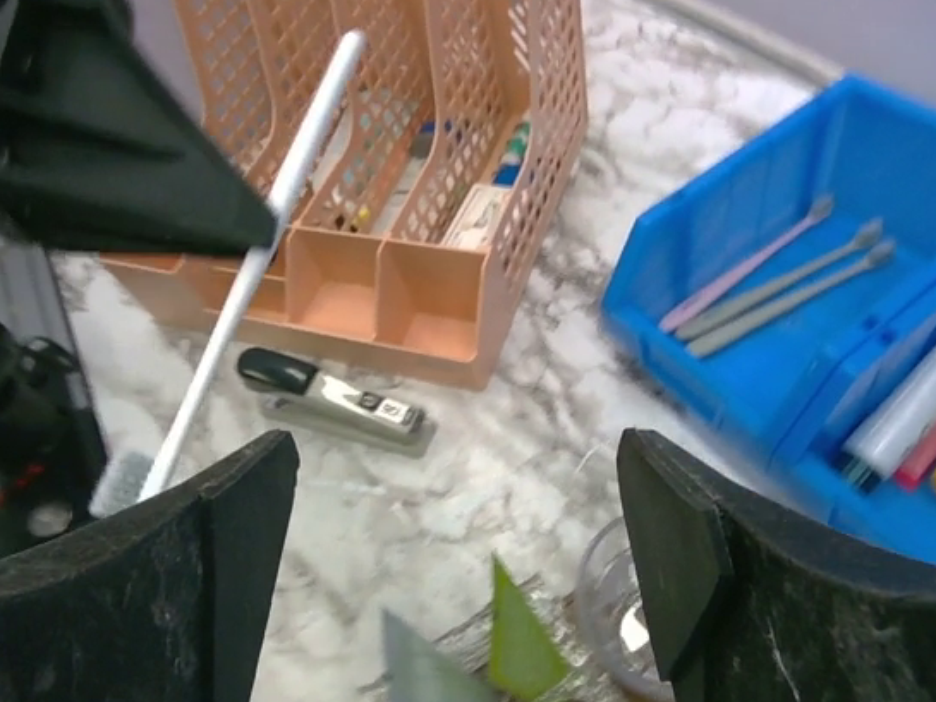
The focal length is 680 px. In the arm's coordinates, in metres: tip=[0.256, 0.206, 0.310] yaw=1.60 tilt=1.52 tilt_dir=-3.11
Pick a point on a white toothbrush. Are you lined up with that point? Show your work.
White toothbrush: pixel (761, 316)
Where the gripper would land, going straight down: (529, 627)
Gap right in the picture ≈ 0.170 m
Gap up in the picture ≈ 0.240 m
Picture right, in the arm's axes = (cos(yaw), sin(yaw)) = (cos(1.60), sin(1.60)) = (-0.029, 1.000)
Picture up, in the arm's axes = (-sin(yaw), cos(yaw)) = (-1.000, -0.029)
Move = gap right * picture right + gap up * picture up = 0.170 * (-0.029, 1.000) + 0.240 * (-1.000, -0.029) = (-0.245, 0.163) m
New position = tip + move = (0.256, 0.206) + (-0.245, 0.163) = (0.011, 0.369) m
Distance to move = sqrt((-0.245)^2 + 0.163^2) = 0.294 m
Lined up (within 0.02 m)? 0.294 >= 0.02, so no
